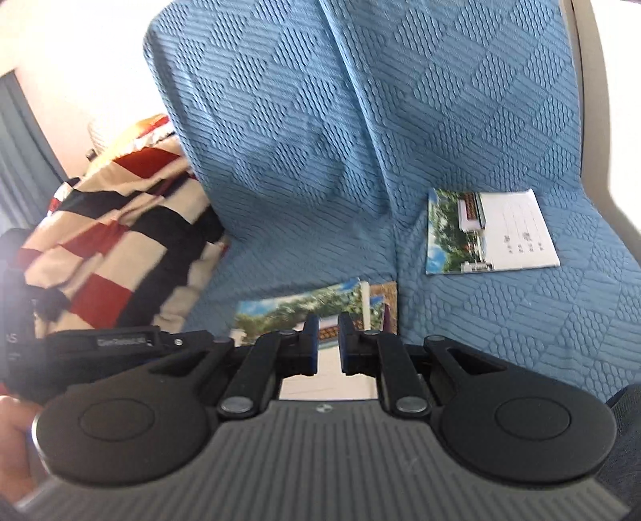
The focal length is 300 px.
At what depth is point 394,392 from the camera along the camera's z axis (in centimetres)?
6.1

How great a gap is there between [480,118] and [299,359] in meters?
0.430

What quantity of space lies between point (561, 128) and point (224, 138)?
585mm

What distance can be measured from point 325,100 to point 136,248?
42.0 cm

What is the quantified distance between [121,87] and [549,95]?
2.273 meters

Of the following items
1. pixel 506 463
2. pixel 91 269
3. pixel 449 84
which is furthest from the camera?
pixel 91 269

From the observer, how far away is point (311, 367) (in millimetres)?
92

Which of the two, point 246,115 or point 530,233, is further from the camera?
point 246,115

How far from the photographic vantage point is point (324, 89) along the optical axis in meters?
0.409

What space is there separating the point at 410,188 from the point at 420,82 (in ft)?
0.560

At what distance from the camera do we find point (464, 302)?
0.340 meters

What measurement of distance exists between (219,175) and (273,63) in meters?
0.248

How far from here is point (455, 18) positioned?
285mm

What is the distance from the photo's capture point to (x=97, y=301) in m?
0.379

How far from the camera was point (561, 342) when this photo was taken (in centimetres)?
24.2

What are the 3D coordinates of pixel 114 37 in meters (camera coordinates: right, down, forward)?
(-1.436, -1.436, 1.220)

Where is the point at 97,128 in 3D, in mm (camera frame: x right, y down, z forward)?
(-1837, -978, 1713)

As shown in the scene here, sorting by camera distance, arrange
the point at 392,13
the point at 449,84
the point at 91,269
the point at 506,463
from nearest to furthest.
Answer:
the point at 506,463, the point at 392,13, the point at 449,84, the point at 91,269

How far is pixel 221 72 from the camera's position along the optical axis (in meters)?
0.425

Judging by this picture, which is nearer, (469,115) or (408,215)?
(469,115)

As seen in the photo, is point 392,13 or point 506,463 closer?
point 506,463

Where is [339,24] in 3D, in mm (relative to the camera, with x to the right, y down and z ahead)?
(19, -304, 316)

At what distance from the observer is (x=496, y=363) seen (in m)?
0.068
